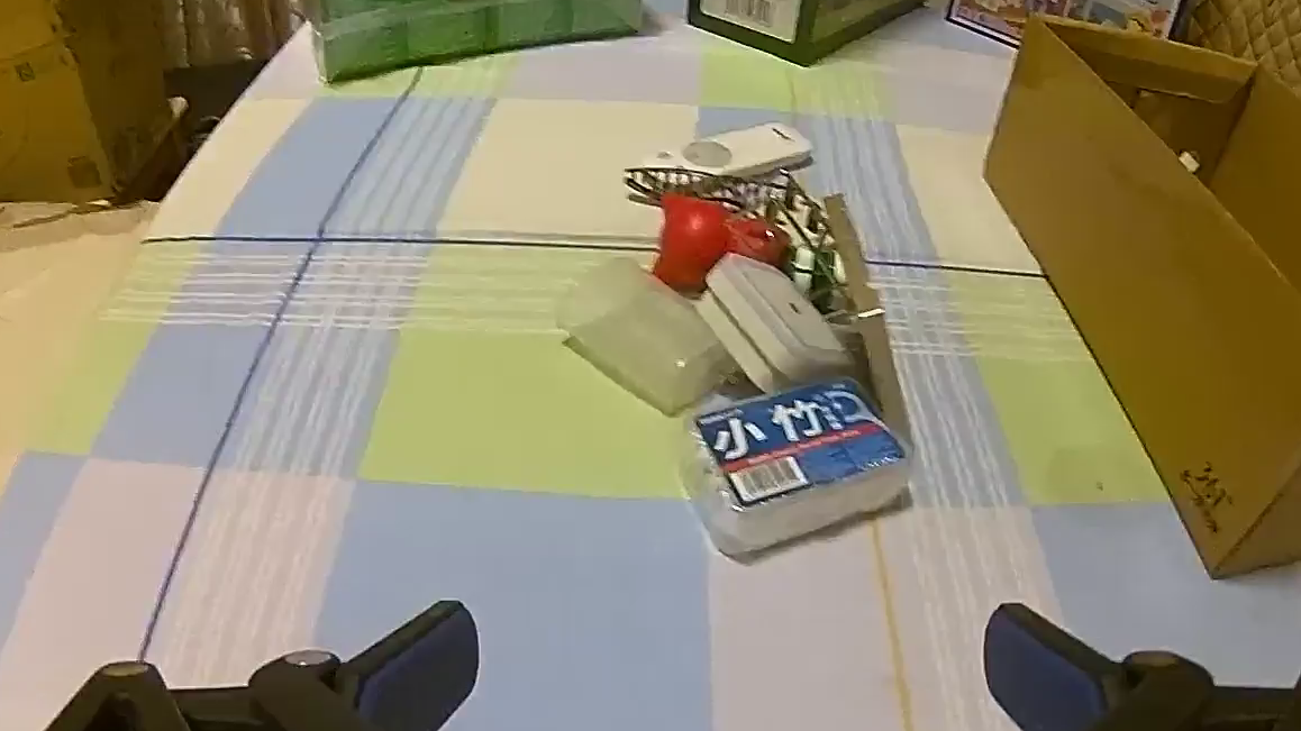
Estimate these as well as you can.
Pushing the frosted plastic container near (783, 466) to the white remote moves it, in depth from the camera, farther
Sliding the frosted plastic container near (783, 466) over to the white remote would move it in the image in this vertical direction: up.
